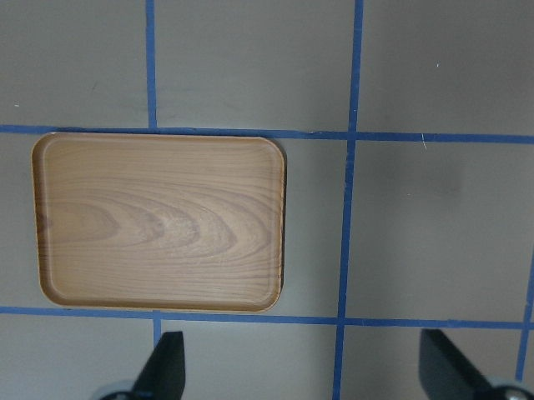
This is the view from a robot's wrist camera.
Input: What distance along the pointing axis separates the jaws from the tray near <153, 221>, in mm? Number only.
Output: 330
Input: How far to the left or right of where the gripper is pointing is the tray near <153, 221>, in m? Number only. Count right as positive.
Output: -0.160
